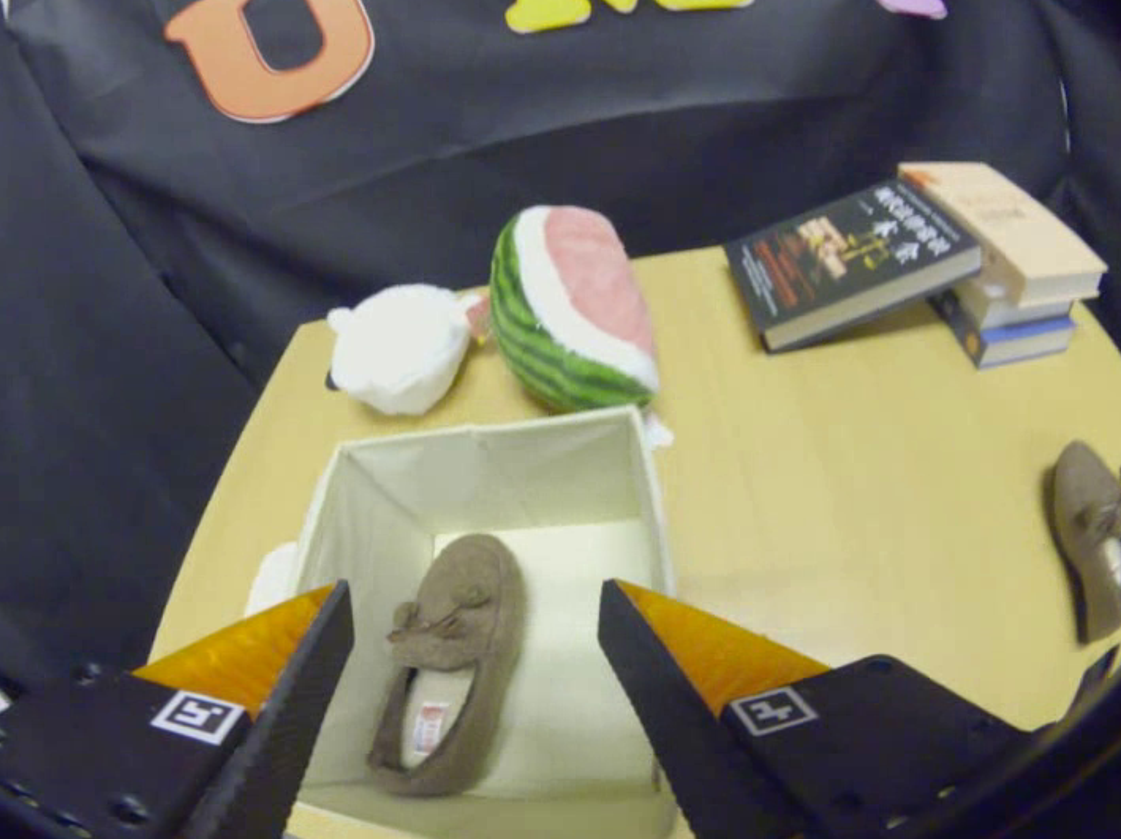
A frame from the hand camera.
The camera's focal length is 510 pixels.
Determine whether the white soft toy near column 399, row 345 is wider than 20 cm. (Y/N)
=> N.
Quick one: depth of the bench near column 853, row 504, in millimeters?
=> Roughly 312 mm.
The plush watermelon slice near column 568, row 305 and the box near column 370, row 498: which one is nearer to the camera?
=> The box.
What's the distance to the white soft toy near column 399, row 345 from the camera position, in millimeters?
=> Roughly 492 mm.
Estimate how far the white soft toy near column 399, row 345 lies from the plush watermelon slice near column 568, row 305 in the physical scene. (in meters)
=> Roughly 0.174 m.
